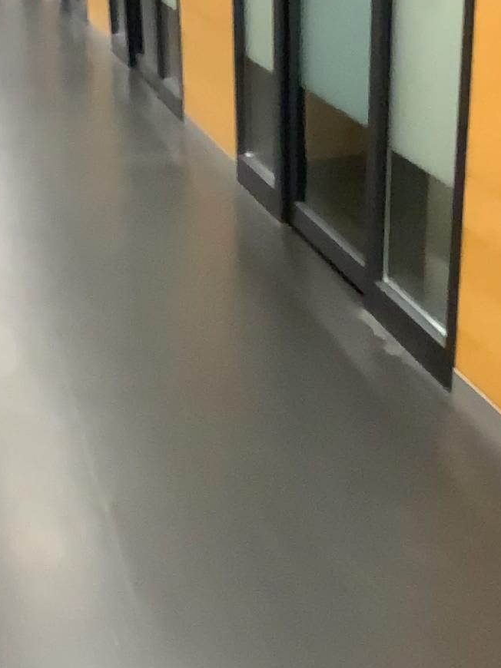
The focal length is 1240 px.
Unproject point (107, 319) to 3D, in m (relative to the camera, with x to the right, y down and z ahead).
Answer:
(-0.44, -0.05, 3.78)

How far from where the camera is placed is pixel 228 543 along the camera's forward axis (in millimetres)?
2604

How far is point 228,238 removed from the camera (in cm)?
445

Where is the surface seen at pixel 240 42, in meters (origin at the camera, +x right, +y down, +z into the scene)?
(-0.04, -1.17, 5.05)

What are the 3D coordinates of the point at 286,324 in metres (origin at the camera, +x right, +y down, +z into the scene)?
(0.11, -0.03, 3.70)

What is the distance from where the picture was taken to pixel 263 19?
4.81m

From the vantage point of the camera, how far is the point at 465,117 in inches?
116

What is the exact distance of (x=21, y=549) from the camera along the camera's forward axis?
2.59 meters

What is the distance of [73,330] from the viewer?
12.1 ft

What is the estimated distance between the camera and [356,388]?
3282mm

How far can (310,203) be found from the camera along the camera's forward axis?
15.4 feet

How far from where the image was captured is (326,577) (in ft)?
8.13
